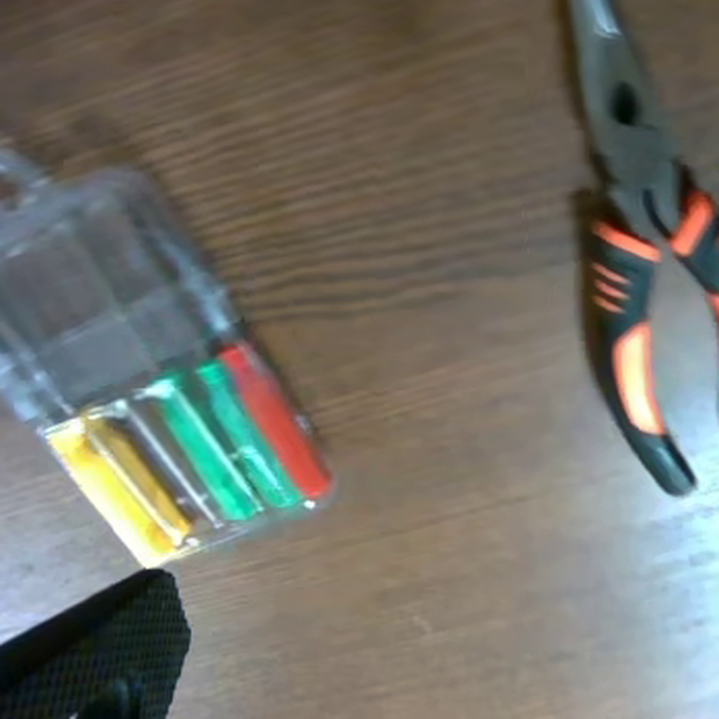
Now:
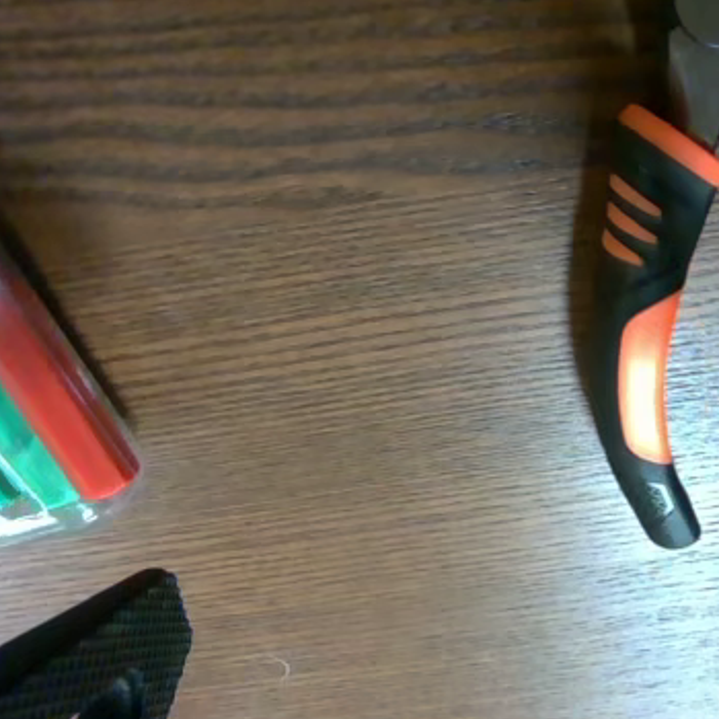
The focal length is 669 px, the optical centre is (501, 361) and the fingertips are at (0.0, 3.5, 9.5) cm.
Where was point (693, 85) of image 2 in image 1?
[629, 207]
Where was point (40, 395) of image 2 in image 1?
[283, 435]
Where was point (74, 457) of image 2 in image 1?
[302, 470]
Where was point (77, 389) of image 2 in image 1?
[301, 429]
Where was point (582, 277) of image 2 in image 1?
[591, 326]
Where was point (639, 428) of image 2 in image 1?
[639, 412]
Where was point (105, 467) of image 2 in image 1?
[319, 475]
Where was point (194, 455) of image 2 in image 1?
[363, 468]
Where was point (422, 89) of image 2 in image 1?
[481, 231]
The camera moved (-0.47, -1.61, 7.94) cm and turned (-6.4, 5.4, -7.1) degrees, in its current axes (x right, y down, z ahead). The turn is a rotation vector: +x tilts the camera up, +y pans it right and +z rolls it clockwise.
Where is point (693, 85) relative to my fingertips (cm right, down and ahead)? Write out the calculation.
Match in image 1: (629, 207)
Lens distortion: small
With the camera's turn undone = (629, 207) rotated by (6.4, -5.4, 7.1) degrees = (591, 143)
Disparity in x = 591 - 693 = -102 px
Pixels from centre = 591 - 501 = 90 px
Depth = (focal length × move right - pixels from centre × move ahead) / disparity = (669 × (-0.47) - 90 × 7.94) / (-102) = (-314.43 - 714.6) / (-102) = -1029.03 / (-102) = 10.1 cm
Right of the camera = (x - centre x) × depth / focal length = (693 - 501) × 10.1 / 669 = 2.9 cm
Down from the camera = (y - centre y) × depth / focal length = (85 - 361) × 10.1 / 669 = -4.2 cm
Offset = (right, down, depth) - fingertips = (2.9, -4.2, 10.1) - (0.0, 3.5, 9.5) = (2.9, -7.7, 0.6) cm
Would the fingertips close on that exact spot? no
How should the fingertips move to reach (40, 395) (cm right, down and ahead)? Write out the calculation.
Match in image 1: (283, 435)
Lens distortion: small
With the camera's turn undone = (283, 435) rotated by (6.4, -5.4, 7.1) degrees = (209, 329)
Disparity in x = 209 - 40 = 169 px
Pixels from centre = 209 - 501 = -292 px
Depth = (focal length × move right - pixels from centre × move ahead) / disparity = (669 × (-0.47) - (-292) × 7.94) / 169 = (-314.43 - (-2318.48)) / 169 = 2004.05 / 169 = 11.9 cm
Right of the camera = (x - centre x) × depth / focal length = (40 - 501) × 11.9 / 669 = -8.2 cm
Down from the camera = (y - centre y) × depth / focal length = (395 - 361) × 11.9 / 669 = 0.6 cm
Offset = (right, down, depth) - fingertips = (-8.2, 0.6, 11.9) - (0.0, 3.5, 9.5) = (-8.2, -2.9, 2.4) cm
Would the fingertips close on that exact spot? no
